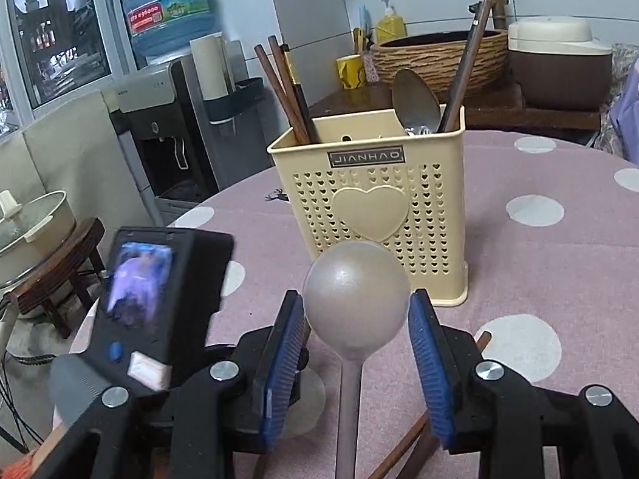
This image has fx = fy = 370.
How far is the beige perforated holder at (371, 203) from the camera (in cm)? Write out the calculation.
Real size ≈ 13.2 cm
Edges: (293, 210), (463, 207)
Size in pixels = sqrt((463 - 293)^2 + (210 - 207)^2) = 170 px
Depth = focal length * real size / size in pixels = 370 * 13.2 / 170 = 28.7 cm
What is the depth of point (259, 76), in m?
1.062
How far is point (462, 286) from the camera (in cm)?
30.7
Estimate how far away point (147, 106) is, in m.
0.915
